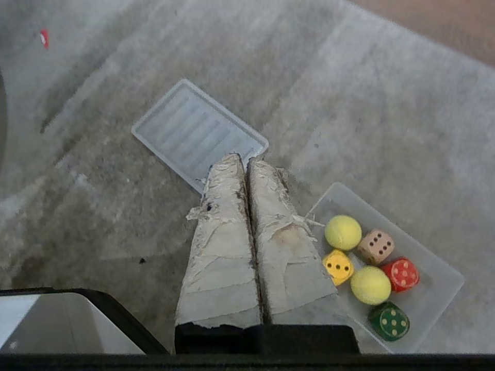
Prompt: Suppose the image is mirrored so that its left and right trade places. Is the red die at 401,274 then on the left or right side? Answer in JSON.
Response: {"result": "left"}

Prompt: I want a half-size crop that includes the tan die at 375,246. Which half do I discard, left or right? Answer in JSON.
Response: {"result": "left"}

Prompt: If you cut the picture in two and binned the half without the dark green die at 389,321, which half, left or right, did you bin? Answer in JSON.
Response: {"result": "left"}

